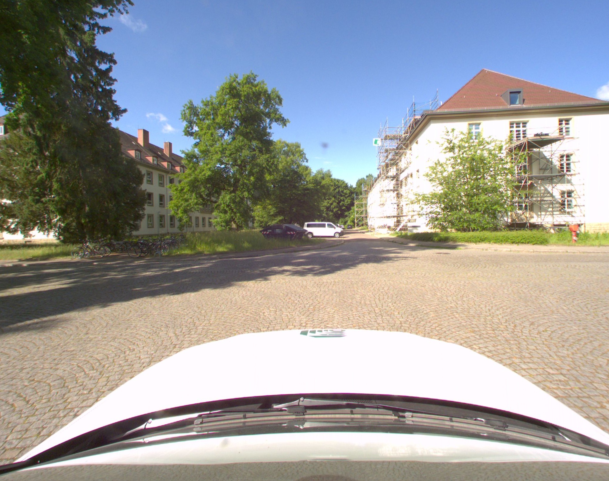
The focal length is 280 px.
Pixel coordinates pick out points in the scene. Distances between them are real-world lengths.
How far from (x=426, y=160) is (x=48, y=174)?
2996cm

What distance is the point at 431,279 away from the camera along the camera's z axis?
7206 millimetres

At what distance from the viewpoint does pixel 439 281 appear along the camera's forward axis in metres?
6.98

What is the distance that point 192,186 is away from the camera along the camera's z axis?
36822 millimetres

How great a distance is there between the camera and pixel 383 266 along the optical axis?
9.81m

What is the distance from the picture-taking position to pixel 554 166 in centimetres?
2510

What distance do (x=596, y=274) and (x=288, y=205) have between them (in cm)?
4478

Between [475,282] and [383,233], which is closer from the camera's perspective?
[475,282]

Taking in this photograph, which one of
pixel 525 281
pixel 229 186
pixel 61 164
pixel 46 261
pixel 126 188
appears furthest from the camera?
pixel 229 186

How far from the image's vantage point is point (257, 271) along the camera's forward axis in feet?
31.5

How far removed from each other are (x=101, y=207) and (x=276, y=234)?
14.7 meters

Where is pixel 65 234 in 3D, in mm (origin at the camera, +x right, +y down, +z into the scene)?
(-19470, -544, 24018)

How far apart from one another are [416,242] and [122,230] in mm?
28554

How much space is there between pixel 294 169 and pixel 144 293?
184 feet

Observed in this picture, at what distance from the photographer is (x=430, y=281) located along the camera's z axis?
699 cm

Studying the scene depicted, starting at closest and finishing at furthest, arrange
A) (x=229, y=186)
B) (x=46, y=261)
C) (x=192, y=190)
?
(x=46, y=261) < (x=192, y=190) < (x=229, y=186)

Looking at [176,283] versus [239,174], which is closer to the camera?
[176,283]

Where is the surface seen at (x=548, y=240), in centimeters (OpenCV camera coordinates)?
(1397, -3, 1521)

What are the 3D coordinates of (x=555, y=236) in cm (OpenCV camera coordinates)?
(1528, -22, 1615)

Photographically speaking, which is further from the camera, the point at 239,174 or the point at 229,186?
the point at 229,186

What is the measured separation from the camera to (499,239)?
1674cm

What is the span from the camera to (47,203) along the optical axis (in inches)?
821

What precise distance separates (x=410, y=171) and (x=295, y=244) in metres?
22.2
